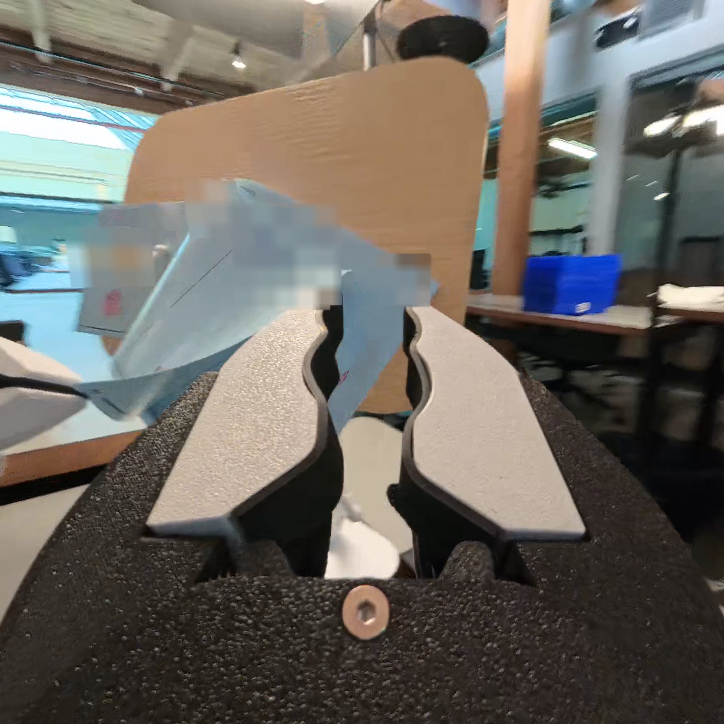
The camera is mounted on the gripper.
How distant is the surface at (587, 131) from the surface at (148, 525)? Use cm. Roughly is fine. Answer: About 444cm.
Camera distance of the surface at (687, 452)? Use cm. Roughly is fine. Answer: 153cm from the camera.
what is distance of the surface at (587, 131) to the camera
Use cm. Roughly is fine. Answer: It's roughly 341cm from the lens.
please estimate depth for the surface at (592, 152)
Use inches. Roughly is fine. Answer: It's roughly 132in from the lens.
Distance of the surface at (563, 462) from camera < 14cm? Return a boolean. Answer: True
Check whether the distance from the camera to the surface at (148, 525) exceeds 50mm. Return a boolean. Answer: True
